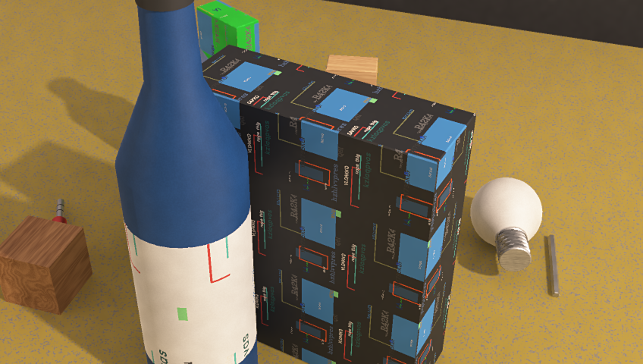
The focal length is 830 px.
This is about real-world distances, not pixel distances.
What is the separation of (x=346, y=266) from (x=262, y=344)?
126mm

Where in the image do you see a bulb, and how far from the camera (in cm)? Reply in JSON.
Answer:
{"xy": [507, 219], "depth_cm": 66.4}

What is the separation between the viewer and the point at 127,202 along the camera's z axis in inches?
18.44

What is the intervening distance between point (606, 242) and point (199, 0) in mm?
633

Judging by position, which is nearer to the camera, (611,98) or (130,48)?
(611,98)

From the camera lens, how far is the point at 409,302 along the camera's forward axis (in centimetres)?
51.3

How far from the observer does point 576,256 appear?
69.6 centimetres

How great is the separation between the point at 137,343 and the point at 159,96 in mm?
244

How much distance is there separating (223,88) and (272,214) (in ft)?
0.287

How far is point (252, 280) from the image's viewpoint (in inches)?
20.83

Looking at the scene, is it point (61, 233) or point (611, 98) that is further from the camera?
point (611, 98)

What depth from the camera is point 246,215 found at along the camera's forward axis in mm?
494

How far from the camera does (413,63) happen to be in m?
0.967

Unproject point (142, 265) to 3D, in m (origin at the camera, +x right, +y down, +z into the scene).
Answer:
(-0.105, 0.049, 0.490)

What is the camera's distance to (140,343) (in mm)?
612

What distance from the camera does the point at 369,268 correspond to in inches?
20.30

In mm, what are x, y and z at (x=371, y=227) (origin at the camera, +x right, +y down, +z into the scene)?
(30, 27, 496)

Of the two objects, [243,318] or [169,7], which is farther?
[243,318]
